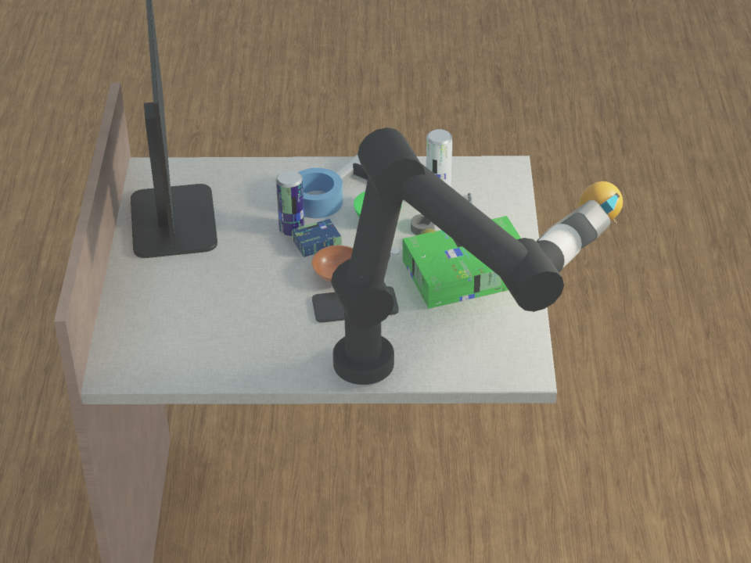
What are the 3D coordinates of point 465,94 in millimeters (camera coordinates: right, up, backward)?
(299, 619, -5151)

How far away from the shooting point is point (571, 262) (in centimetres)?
449.9

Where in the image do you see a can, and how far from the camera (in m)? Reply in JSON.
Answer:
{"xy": [440, 154], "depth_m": 3.200}

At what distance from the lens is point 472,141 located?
494.9cm

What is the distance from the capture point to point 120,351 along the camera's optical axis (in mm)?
2920

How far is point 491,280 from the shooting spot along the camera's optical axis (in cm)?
300.7

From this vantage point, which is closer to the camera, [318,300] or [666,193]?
[318,300]

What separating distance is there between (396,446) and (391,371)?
1127 millimetres

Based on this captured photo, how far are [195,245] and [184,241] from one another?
2.8cm

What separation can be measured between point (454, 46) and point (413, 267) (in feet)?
8.09

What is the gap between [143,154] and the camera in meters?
4.91

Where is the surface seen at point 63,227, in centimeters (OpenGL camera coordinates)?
(-92.8, 16.0, -464.0)

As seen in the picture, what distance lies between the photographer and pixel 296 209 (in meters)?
3.12

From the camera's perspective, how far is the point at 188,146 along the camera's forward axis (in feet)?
16.22

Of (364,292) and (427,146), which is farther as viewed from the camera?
(427,146)

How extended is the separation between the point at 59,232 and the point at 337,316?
6.145 feet

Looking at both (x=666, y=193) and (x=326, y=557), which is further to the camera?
(x=666, y=193)

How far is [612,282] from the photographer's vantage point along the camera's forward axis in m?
4.43
